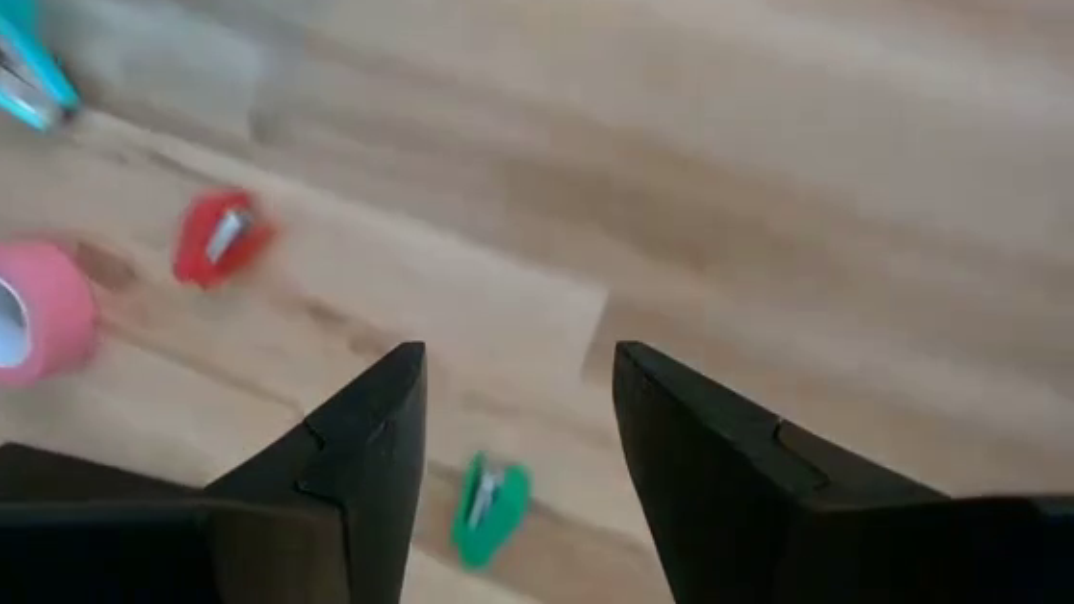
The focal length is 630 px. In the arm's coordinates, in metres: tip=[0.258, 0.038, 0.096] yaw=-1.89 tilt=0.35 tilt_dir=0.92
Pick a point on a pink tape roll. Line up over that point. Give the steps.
Pink tape roll: pixel (18, 308)
Spot straight below the gripper: (608, 237)
Error right in the image ≈ -0.247 m
Error up in the image ≈ -0.043 m
Image right, in the arm's axes = (cos(yaw), sin(yaw)) = (cos(-1.89), sin(-1.89)) = (-0.314, -0.949)
Image up, in the arm's axes = (-sin(yaw), cos(yaw)) = (0.949, -0.314)
Move = error right * image right + error up * image up = -0.247 * (-0.314, -0.949) + (-0.043) * (0.949, -0.314) = (0.037, 0.248) m
Target = tip + move = (0.258, 0.038) + (0.037, 0.248) = (0.295, 0.286) m
Length of the move = sqrt(0.037^2 + 0.248^2) = 0.251 m
Lined up before the move (within 0.02 m)? 0.251 >= 0.02, so no
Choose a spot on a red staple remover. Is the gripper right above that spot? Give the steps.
Red staple remover: pixel (218, 239)
Spot straight below the gripper: (608, 237)
Error right in the image ≈ -0.143 m
Error up in the image ≈ -0.006 m
Image right, in the arm's axes = (cos(yaw), sin(yaw)) = (cos(-1.89), sin(-1.89)) = (-0.314, -0.949)
Image up, in the arm's axes = (-sin(yaw), cos(yaw)) = (0.949, -0.314)
Move = error right * image right + error up * image up = -0.143 * (-0.314, -0.949) + (-0.006) * (0.949, -0.314) = (0.039, 0.138) m
Target = tip + move = (0.258, 0.038) + (0.039, 0.138) = (0.297, 0.176) m
Length of the move = sqrt(0.039^2 + 0.138^2) = 0.143 m
Lined up (within 0.02 m)? 0.143 >= 0.02, so no
